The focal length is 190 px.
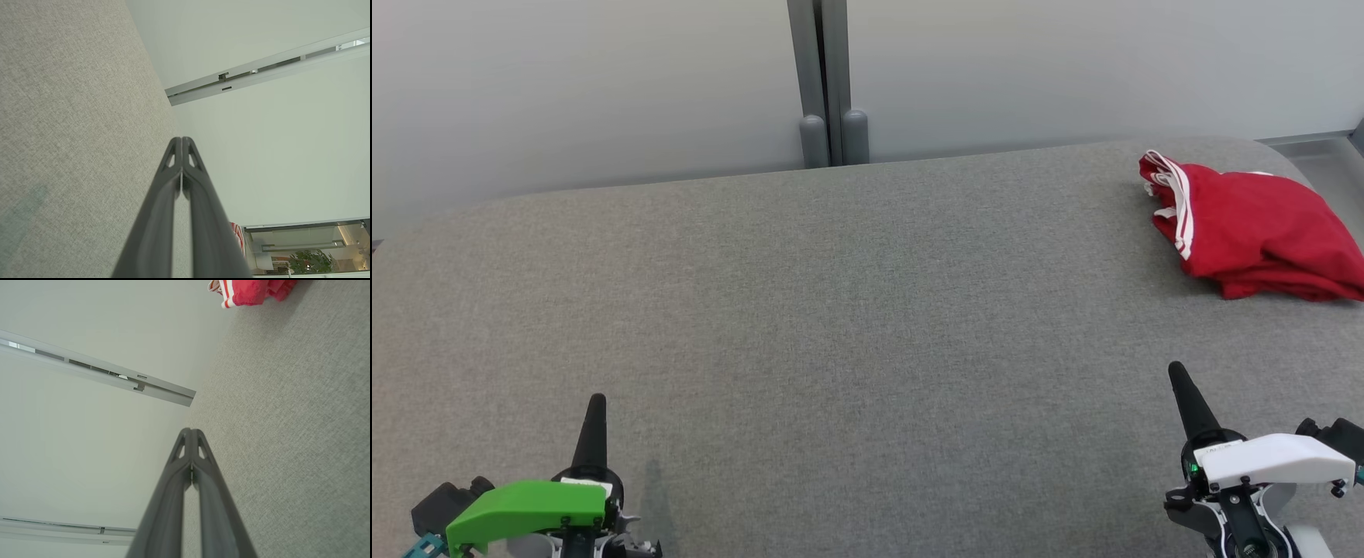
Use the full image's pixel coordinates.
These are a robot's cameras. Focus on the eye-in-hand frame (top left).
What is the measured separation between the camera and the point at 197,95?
71.8 cm

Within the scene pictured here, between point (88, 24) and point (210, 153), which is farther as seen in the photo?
point (210, 153)

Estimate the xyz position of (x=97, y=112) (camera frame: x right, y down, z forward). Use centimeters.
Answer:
(-9.2, -2.8, 19.3)

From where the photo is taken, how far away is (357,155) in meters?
0.742

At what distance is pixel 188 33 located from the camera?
1.929 ft

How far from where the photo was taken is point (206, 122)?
2.551ft

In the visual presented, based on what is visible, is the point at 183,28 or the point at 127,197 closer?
the point at 127,197

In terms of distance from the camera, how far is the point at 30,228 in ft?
0.399

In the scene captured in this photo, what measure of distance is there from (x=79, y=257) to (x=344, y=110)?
83.6cm

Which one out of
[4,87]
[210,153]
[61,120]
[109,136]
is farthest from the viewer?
[210,153]

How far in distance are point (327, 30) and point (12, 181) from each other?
29.88 inches

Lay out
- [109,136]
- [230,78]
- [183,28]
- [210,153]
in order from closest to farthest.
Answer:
[109,136] < [183,28] < [230,78] < [210,153]

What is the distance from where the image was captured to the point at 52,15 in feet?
0.533

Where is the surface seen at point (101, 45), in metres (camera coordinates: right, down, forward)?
(-0.103, -0.115, 0.220)

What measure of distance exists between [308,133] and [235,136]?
0.269 m

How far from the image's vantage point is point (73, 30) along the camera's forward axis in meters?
0.182

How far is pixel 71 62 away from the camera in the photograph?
17.4cm

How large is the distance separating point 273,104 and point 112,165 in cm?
66.9

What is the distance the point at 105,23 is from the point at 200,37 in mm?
422

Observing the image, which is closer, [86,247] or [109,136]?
[86,247]

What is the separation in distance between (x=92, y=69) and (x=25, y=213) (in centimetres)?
14.9

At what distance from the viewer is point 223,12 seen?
1.790 ft

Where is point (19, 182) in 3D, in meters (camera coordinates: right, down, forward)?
(-0.112, 0.030, 0.119)
